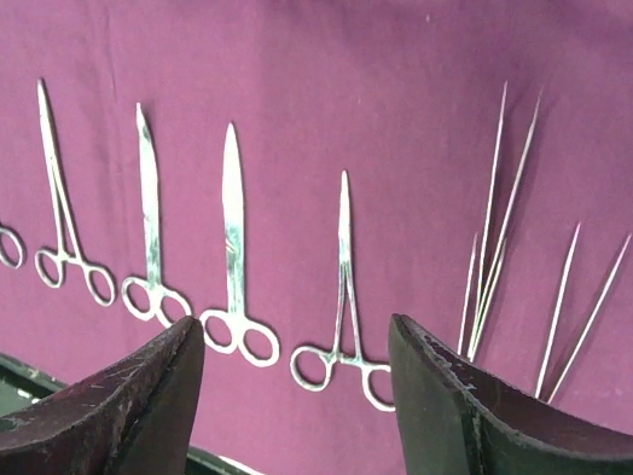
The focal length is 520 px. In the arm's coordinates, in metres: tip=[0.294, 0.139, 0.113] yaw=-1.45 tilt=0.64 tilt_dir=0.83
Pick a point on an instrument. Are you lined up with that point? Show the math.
Instrument: pixel (332, 357)
Going straight down, the gripper lands at: (394, 222)
Offset right in the image ~ -0.028 m
Offset up in the image ~ -0.080 m
Image right, in the arm's axes = (cos(yaw), sin(yaw)) = (cos(-1.45), sin(-1.45)) = (0.121, -0.993)
Image up, in the arm's axes = (-sin(yaw), cos(yaw)) = (0.993, 0.121)
Move = offset right * image right + offset up * image up = -0.028 * (0.121, -0.993) + (-0.080) * (0.993, 0.121) = (-0.083, 0.018) m
New position = tip + move = (0.294, 0.139) + (-0.083, 0.018) = (0.211, 0.157) m
Distance to move = sqrt((-0.083)**2 + 0.018**2) = 0.085 m
Lined up (within 0.02 m)? 0.085 >= 0.02, so no
